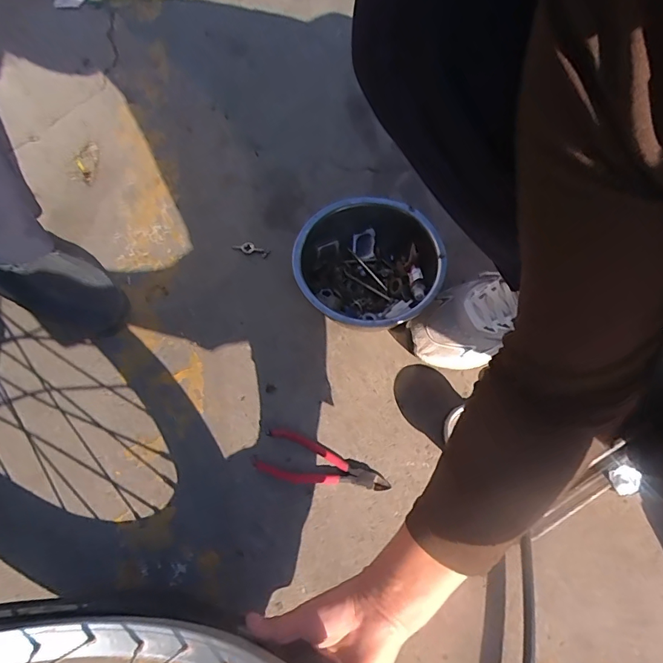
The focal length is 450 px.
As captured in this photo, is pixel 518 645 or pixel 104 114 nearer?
pixel 518 645

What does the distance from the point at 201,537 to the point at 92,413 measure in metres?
0.208

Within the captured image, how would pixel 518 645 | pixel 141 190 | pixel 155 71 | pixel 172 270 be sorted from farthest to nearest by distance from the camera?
pixel 155 71 > pixel 141 190 > pixel 172 270 > pixel 518 645

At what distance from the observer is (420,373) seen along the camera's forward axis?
1.872ft

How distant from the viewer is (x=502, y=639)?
0.443 meters

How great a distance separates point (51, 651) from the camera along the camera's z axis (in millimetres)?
390

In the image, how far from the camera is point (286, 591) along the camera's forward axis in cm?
46.6

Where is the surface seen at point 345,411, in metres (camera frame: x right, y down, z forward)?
(0.018, 0.098, 0.549)

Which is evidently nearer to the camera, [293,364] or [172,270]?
[293,364]

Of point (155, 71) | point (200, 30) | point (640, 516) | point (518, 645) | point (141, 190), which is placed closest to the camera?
point (518, 645)

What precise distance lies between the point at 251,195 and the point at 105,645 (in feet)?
1.898

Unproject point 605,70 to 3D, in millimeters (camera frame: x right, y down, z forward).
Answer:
(95, -91, 155)

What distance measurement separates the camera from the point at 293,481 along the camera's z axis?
509 mm

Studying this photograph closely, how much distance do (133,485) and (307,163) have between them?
1.806 ft

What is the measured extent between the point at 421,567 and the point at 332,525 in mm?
158

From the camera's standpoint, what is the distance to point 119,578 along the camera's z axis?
0.468 metres

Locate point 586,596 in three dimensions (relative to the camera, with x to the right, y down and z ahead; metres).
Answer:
(0.260, 0.270, 0.454)

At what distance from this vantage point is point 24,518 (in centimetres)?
50.1

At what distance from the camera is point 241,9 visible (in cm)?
93.3

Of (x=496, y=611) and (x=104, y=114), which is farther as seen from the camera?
(x=104, y=114)

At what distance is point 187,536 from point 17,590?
184mm

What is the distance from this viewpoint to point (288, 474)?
1.679 feet

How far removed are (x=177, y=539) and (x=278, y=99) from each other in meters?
0.770
